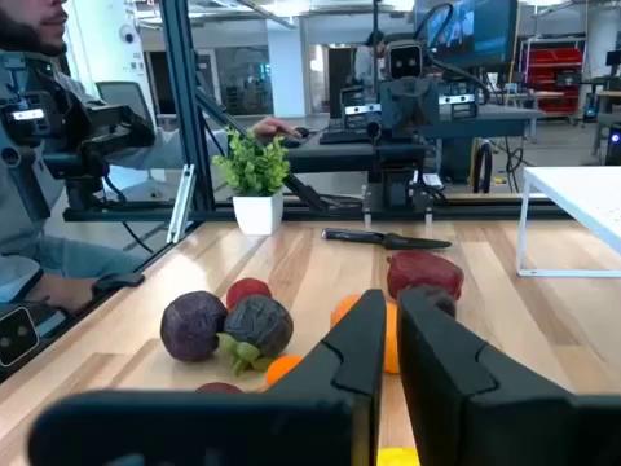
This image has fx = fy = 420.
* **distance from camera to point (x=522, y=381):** 58mm
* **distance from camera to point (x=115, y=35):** 3710mm
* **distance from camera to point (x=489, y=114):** 1106mm
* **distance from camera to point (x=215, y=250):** 668mm
